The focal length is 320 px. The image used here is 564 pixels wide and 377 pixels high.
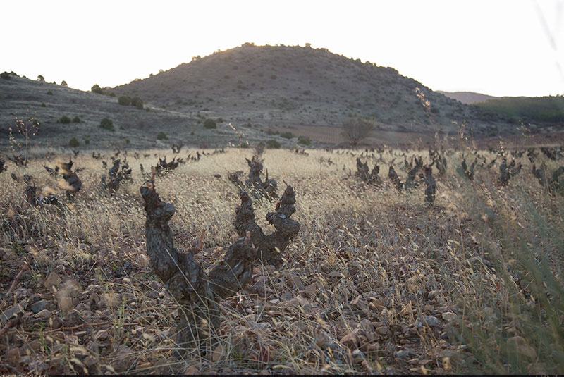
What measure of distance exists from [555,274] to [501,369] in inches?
74.4

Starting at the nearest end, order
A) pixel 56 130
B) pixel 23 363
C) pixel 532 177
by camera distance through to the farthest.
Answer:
pixel 23 363, pixel 532 177, pixel 56 130

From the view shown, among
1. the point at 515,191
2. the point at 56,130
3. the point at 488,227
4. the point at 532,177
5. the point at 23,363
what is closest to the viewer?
the point at 23,363

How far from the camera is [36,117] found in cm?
2575

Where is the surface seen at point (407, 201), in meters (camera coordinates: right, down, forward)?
(2.37, 0.24, 6.09)

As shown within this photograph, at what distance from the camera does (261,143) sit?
62.9ft

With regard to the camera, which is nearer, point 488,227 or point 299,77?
point 488,227

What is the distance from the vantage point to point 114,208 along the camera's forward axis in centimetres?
566

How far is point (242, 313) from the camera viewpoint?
105 inches

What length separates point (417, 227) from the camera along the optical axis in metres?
4.68

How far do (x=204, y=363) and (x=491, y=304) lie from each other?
2208 mm

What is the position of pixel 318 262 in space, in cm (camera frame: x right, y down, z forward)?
(40, 81, 353)

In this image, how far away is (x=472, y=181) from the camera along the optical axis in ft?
23.2

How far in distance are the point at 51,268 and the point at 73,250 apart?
11.1 inches

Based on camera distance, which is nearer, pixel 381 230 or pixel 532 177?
pixel 381 230

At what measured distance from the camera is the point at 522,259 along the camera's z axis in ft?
9.20

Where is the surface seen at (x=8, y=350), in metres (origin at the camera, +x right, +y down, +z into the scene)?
(-1.82, 1.08, 2.14)

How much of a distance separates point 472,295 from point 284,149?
64.3 feet

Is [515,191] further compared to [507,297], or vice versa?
[515,191]

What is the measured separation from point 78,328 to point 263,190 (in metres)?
4.07

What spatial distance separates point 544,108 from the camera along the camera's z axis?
38.6 m

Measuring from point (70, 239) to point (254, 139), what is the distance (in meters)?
23.1

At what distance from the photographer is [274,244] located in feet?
11.8
